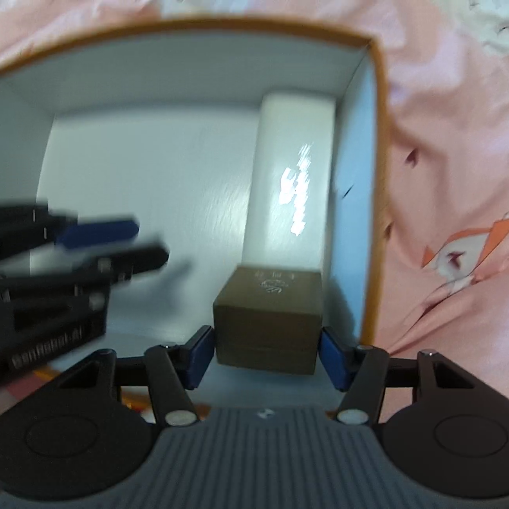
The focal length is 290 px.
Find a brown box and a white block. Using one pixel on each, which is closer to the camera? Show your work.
Brown box: at (267, 311), depth ≈ 11.5 cm
White block: at (286, 218), depth ≈ 18.5 cm
Compare the depths: 11.5 < 18.5
Closer: brown box
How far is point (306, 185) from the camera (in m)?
0.183
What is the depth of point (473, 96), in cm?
15.0
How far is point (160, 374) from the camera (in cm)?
7.4
